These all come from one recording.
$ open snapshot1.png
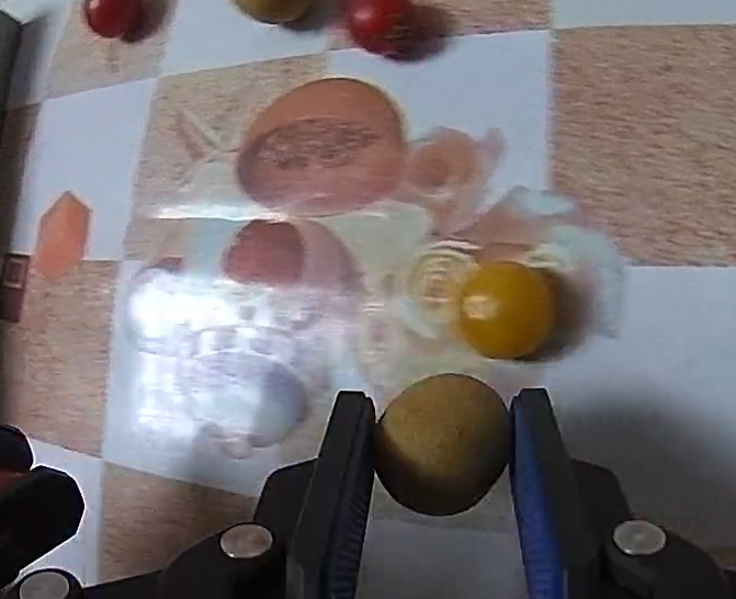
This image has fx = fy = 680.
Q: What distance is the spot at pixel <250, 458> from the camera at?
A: 17.6 cm
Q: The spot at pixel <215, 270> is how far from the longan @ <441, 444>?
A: 10.3 cm
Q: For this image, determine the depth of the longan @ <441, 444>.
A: 11.0 cm
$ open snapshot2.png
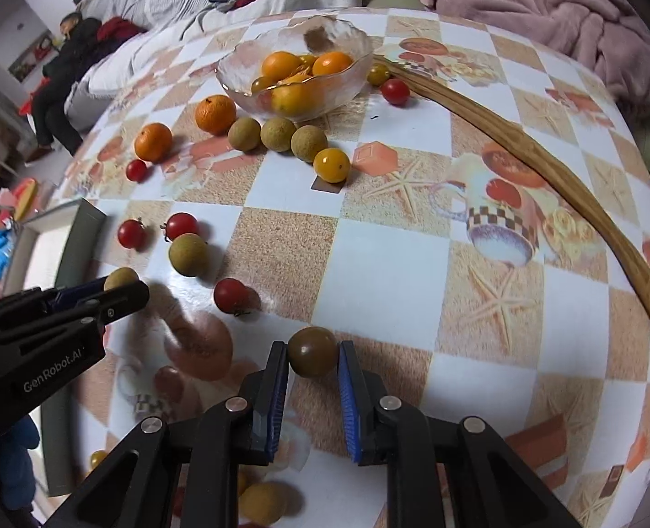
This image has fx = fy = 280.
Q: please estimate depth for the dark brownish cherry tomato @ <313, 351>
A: 10.8 cm
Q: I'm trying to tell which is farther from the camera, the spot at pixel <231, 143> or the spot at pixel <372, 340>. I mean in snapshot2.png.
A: the spot at pixel <231, 143>
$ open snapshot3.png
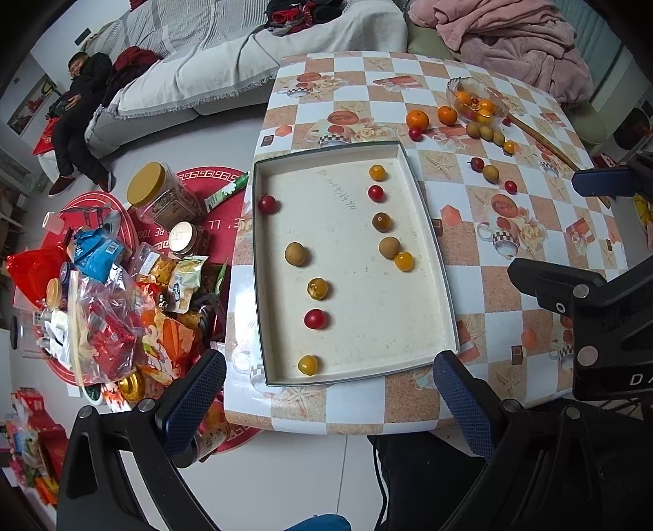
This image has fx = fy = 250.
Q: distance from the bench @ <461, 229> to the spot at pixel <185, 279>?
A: 47.5 cm
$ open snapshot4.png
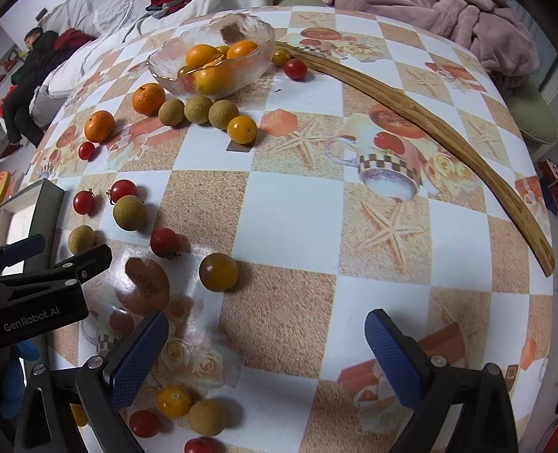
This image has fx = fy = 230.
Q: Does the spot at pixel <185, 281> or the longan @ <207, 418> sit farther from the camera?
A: the spot at pixel <185, 281>
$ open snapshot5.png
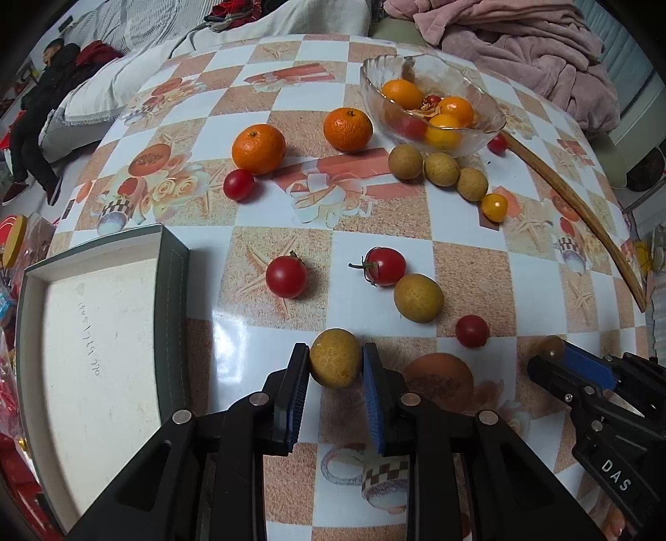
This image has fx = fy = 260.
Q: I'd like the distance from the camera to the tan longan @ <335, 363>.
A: 10.4 cm
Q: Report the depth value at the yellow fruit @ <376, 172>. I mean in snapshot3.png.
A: 31.2 cm
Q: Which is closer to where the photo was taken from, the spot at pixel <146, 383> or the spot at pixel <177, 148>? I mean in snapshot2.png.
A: the spot at pixel <146, 383>
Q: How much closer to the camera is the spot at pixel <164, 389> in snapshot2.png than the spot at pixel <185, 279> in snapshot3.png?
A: 28.4 cm
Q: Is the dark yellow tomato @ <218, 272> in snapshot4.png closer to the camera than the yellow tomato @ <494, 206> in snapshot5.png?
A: yes
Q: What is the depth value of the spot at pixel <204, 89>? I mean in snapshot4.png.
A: 16.5 cm
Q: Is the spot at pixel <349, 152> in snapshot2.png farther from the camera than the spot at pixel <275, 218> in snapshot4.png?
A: yes
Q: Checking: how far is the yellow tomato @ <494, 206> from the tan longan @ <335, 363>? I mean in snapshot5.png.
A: 15.5 cm
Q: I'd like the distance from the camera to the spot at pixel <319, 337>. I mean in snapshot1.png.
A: 17.3 cm
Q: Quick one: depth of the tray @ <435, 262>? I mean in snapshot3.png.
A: 27.4 cm
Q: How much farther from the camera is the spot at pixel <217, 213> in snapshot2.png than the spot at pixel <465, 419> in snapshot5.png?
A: 11.3 cm
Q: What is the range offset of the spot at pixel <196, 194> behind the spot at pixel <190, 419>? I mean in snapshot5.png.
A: 10.2 cm
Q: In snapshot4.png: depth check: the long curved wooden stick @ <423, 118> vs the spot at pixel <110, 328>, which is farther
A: the long curved wooden stick @ <423, 118>
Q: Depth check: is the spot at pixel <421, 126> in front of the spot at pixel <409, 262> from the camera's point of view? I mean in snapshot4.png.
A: no
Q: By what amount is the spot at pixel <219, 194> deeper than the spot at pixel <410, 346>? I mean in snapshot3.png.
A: 29.4 cm
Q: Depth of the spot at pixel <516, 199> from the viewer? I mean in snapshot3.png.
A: 30.4 cm
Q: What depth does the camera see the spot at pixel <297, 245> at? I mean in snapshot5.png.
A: 15.5 cm
